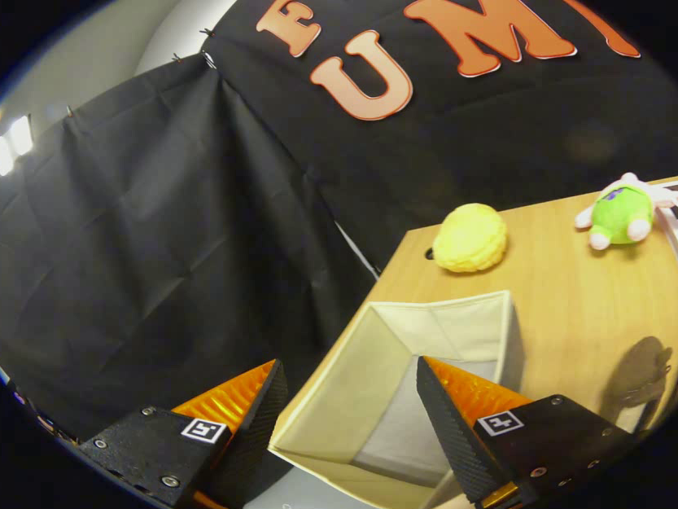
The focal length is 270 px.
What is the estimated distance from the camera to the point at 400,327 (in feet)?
1.144

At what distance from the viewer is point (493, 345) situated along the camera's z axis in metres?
0.271

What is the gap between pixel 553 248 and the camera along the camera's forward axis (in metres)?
0.407

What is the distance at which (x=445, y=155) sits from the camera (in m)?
0.675

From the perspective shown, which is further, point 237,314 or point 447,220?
point 237,314

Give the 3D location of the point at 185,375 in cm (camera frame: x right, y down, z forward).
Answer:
(-49.7, 44.6, 66.9)

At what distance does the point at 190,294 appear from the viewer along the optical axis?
73.9 cm

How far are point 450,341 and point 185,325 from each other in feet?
2.458

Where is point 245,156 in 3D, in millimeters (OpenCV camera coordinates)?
(-361, -426, 915)

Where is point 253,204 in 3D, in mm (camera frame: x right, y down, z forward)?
(-313, -207, 926)

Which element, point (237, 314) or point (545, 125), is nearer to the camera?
point (545, 125)

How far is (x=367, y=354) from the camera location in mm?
331

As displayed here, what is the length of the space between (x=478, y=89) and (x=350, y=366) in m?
0.732

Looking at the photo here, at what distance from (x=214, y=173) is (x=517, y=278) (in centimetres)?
95.1

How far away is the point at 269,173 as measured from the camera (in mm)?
921

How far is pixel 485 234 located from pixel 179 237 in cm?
85.1

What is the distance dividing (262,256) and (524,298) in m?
0.783

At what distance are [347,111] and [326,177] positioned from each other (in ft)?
1.060

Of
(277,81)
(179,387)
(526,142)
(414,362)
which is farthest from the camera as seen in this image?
(277,81)

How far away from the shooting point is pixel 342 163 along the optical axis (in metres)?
0.916

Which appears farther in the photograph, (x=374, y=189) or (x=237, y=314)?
(x=374, y=189)

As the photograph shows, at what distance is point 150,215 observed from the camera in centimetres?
71.7

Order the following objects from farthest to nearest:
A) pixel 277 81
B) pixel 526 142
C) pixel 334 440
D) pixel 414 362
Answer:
pixel 277 81 → pixel 526 142 → pixel 414 362 → pixel 334 440
